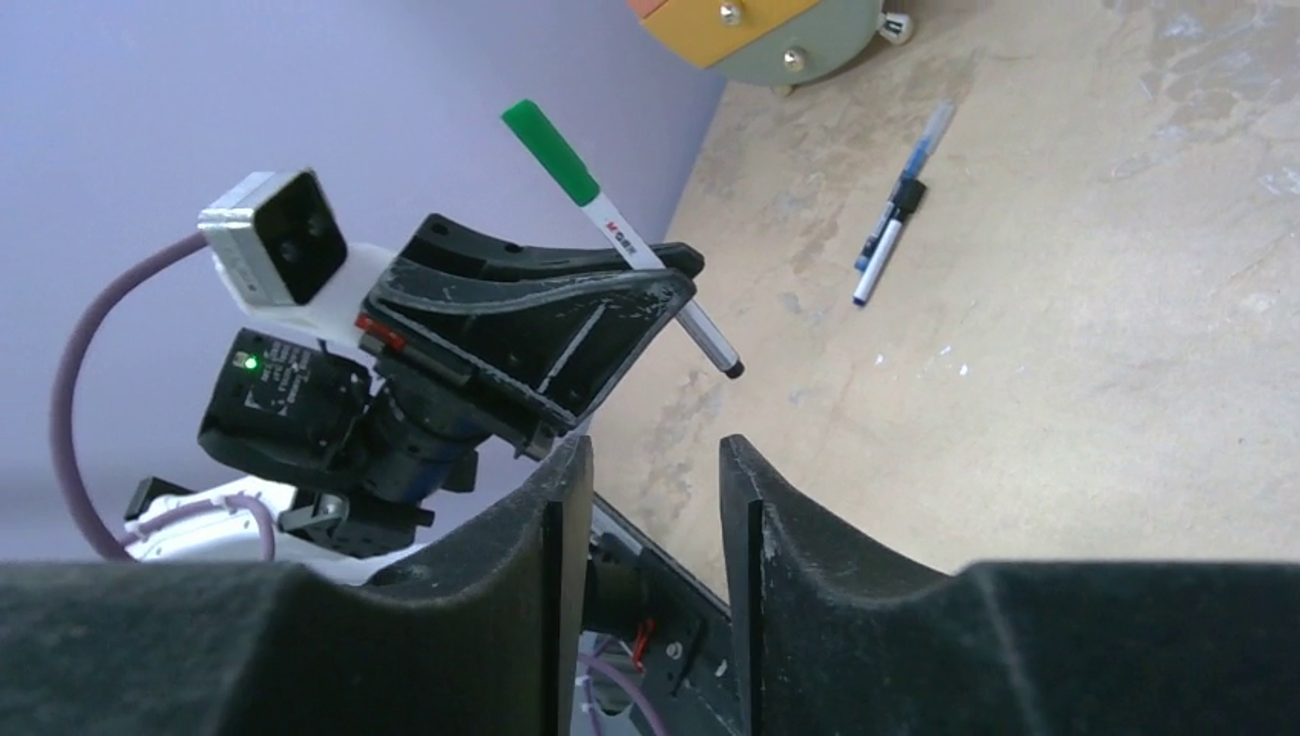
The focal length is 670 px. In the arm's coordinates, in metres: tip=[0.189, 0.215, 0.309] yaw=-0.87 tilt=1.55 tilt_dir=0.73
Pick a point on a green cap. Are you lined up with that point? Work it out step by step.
Green cap: pixel (526, 118)
Spot straight below the gripper: (1199, 647)
Offset right in the picture: about -0.022 m
Offset up in the picture: about 0.122 m
Picture right, in the arm's axes = (cos(yaw), sin(yaw)) = (cos(-0.87), sin(-0.87)) = (0.645, -0.764)
Picture up, in the arm's axes = (-sin(yaw), cos(yaw)) = (0.764, 0.645)
Move = offset right * picture right + offset up * picture up = -0.022 * (0.645, -0.764) + 0.122 * (0.764, 0.645) = (0.079, 0.095) m
Goal = tip + move = (0.189, 0.215) + (0.079, 0.095) = (0.268, 0.310) m
Length of the move = sqrt(0.079^2 + 0.095^2) = 0.124 m
Lined up (within 0.02 m)? 0.124 >= 0.02, so no
